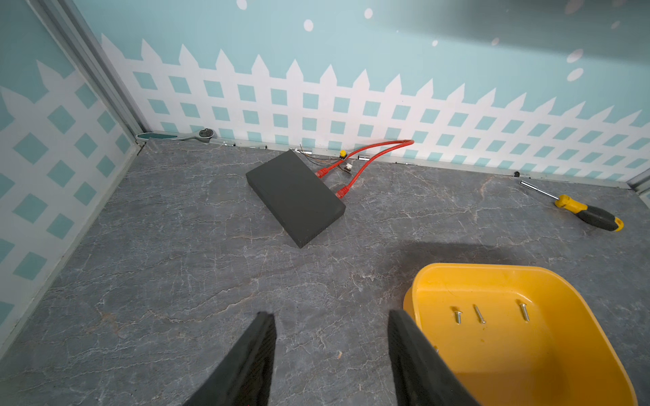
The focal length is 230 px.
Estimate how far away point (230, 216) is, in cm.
38.1
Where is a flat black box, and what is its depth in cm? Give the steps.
Location: (295, 197)
Endpoints: (269, 160), (324, 229)
Apparent span = sqrt((324 - 269)**2 + (229 - 160)**2) = 88 px
True span ~ 16.1 cm
Distance = focal length * true span / apparent span = 230 * 16.1 / 88 = 42.1 cm
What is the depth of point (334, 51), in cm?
36.9
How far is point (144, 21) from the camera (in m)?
0.338
